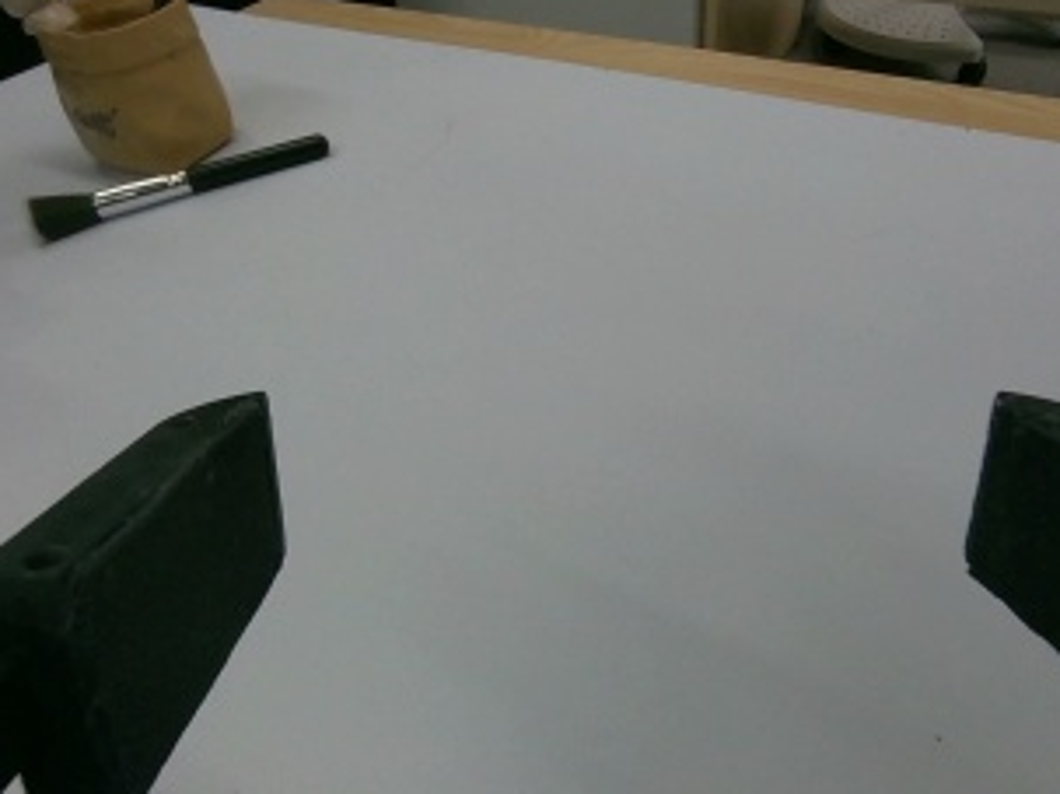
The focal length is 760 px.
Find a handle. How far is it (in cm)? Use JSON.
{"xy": [302, 152], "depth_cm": 39.8}
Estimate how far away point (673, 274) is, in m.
0.306
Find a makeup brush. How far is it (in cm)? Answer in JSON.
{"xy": [68, 211], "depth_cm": 36.6}
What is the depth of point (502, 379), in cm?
27.0
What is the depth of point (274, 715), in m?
0.189
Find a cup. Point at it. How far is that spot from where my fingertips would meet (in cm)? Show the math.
Where the fingertips would meet: at (614, 417), depth ≈ 11.2 cm
Cup: at (141, 92), depth ≈ 37.6 cm
Forward = object depth − fingertip depth = 37.6 − 11.2 = 26.4 cm
Right of the fingertips ≈ -21.4 cm
Down from the fingertips ≈ -14.6 cm
Total distance = √(forward² + right² + down²) = √(26.4² + (-21.4)² + (-14.6)²) = 37.0 cm
